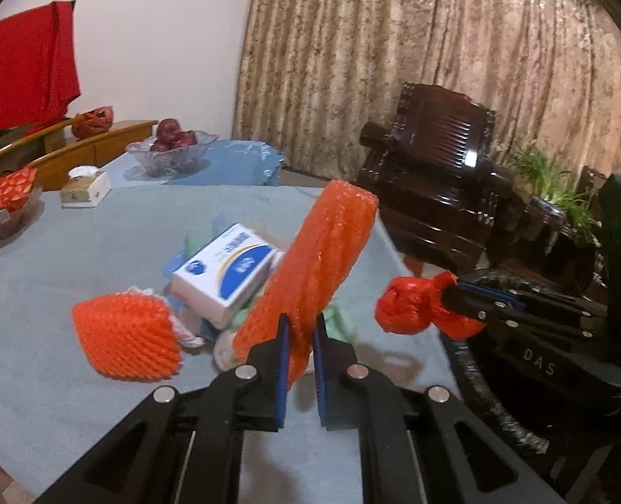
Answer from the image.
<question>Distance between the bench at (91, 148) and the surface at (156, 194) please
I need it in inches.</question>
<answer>about 36.3 inches</answer>
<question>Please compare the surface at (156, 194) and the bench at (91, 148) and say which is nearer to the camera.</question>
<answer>the surface at (156, 194)</answer>
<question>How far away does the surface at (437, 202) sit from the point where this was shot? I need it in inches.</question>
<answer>about 47.2 inches</answer>
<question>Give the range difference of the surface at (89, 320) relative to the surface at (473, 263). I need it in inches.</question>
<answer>about -41.5 inches</answer>
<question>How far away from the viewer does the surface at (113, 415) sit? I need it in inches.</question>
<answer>about 5.8 inches</answer>
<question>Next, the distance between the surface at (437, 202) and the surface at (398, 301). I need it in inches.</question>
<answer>about 47.1 inches</answer>
